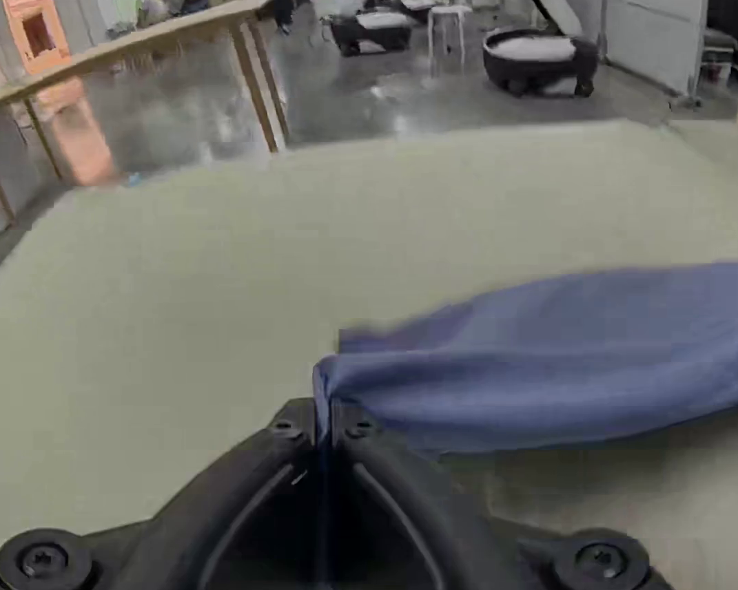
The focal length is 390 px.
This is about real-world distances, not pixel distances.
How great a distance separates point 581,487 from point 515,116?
1.807 metres

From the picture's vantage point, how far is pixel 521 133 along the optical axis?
0.648 m

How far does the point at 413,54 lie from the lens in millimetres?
2528

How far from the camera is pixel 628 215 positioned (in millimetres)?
471

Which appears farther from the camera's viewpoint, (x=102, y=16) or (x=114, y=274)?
(x=102, y=16)

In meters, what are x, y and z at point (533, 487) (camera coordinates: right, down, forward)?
(0.129, 0.153, 0.272)

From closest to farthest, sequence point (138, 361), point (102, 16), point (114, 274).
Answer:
point (138, 361) < point (114, 274) < point (102, 16)

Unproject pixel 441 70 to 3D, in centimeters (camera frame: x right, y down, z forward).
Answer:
(50.5, -141.9, 222.3)

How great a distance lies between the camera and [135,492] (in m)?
0.287

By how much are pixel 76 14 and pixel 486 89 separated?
618.8 centimetres

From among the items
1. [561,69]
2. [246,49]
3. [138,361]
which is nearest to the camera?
[138,361]

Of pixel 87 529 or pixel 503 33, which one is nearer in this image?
pixel 87 529

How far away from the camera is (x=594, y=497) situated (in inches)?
10.18

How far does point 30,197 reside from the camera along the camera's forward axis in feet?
5.689

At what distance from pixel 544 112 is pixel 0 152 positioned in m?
3.016

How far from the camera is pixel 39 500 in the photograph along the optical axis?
268 mm

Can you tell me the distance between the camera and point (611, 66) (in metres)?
2.159

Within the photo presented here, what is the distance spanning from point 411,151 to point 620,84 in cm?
223.6

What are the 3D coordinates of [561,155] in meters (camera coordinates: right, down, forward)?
(0.332, -0.221, 0.587)

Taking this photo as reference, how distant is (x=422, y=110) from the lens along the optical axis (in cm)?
180.0

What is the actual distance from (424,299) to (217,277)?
25.6cm

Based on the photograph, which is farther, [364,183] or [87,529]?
[364,183]

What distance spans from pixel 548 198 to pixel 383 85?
6.442 ft
